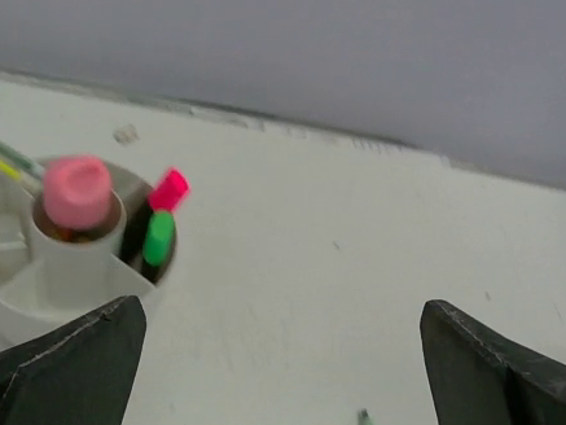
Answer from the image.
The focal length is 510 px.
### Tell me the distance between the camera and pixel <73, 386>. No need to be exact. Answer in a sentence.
I'd estimate 11 cm.

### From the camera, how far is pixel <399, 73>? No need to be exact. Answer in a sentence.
It's roughly 67 cm from the lens.

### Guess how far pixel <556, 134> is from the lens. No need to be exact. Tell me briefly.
78 cm.

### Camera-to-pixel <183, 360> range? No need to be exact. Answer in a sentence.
I'd estimate 44 cm.

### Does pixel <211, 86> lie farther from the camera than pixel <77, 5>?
yes

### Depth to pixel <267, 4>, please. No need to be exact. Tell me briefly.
Approximately 58 cm.

